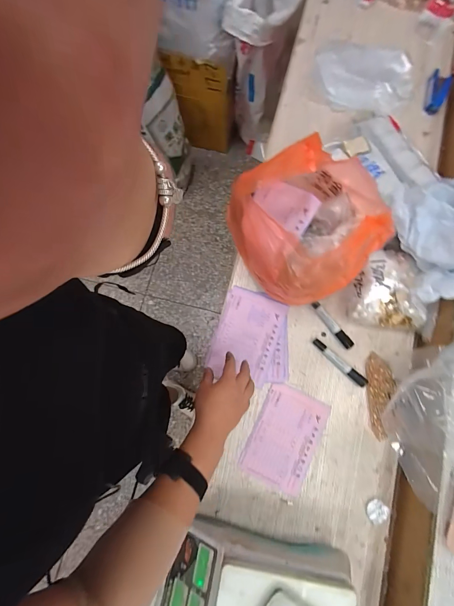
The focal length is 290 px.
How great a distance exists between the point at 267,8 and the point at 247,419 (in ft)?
4.43

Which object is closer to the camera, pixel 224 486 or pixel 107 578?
pixel 107 578

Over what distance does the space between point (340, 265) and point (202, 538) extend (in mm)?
519

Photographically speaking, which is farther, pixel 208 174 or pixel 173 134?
pixel 208 174

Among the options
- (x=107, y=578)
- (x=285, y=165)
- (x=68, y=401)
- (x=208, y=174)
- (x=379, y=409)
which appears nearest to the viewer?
(x=107, y=578)

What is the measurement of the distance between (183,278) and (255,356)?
90.1 centimetres

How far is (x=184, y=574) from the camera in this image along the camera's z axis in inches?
19.56

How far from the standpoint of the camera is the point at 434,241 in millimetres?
545

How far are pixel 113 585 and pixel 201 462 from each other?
151 millimetres

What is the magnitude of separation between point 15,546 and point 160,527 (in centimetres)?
24.5

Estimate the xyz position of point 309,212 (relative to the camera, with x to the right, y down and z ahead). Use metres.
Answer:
(0.152, -0.166, 0.533)

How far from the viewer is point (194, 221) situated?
1497 mm

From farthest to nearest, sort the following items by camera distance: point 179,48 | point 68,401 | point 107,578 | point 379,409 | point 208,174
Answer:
point 208,174 → point 179,48 → point 379,409 → point 68,401 → point 107,578

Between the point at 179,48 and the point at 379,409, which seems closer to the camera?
the point at 379,409

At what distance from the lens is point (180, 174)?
139.6 centimetres

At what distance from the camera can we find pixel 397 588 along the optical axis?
497mm

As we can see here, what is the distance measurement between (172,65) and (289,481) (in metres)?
1.45

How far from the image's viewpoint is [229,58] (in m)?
1.08

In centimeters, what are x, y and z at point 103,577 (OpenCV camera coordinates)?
(-13.0, 28.9, 30.5)

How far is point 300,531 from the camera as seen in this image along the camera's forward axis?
22.40 inches

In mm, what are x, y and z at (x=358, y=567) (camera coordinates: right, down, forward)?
(248, 501, 546)

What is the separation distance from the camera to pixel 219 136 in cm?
148.2

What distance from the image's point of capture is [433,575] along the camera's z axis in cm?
46.6
